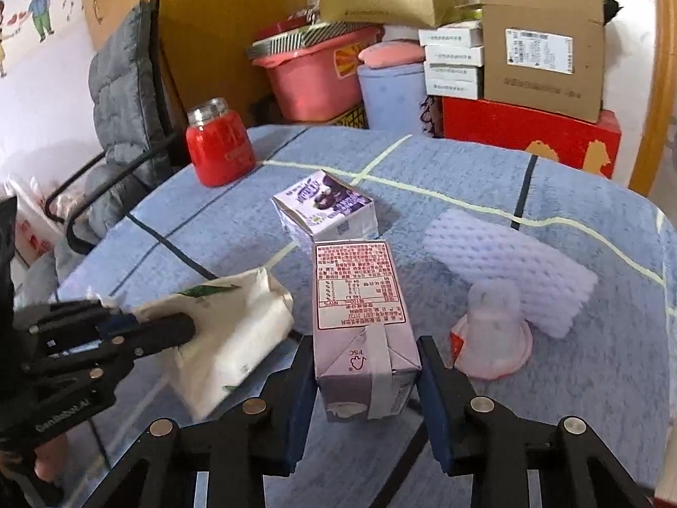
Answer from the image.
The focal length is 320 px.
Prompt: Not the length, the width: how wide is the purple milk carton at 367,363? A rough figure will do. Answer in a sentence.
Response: A gripper closing on the purple milk carton at 367,363 needs an opening of about 4 centimeters.

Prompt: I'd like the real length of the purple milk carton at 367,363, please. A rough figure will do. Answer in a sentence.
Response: The actual length of the purple milk carton at 367,363 is close to 8 centimeters.

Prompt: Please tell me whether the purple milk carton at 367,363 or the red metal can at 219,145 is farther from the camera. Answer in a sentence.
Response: Comparing the purple milk carton at 367,363 with the red metal can at 219,145, the object at greater depth is the red metal can.

